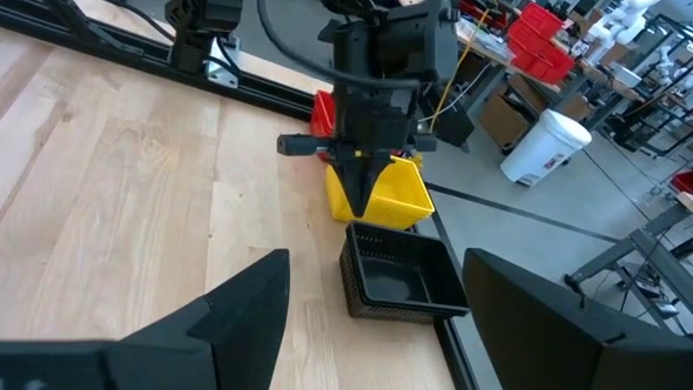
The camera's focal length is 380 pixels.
Which sits further from the lens, the spot at pixel <517, 322> or the spot at pixel <632, 202>?
The spot at pixel <632, 202> is more distant.
how far away is the spot at pixel <645, 229> from the camera in this shot
I need it in centimeters.
Depth: 225 centimeters.
Please tell me the depth of the spot at pixel <424, 347> as seen from the camera. I need it in centimeters.
About 47 centimeters from the camera.
What's farther from the viewpoint: the spot at pixel <95, 388> or the spot at pixel <459, 220>?
Probably the spot at pixel <459, 220>.
What's the distance to the spot at pixel <354, 327> from the camera position? I need it in centimeters.
44 centimeters or so.
How far from the spot at pixel <632, 202> is the spot at pixel <517, 322>? I need it in centimeters.
Close to 542 centimeters.
How far is the spot at pixel <354, 327> to the spot at pixel <459, 220>? I need it in centimeters.
Close to 207 centimeters.
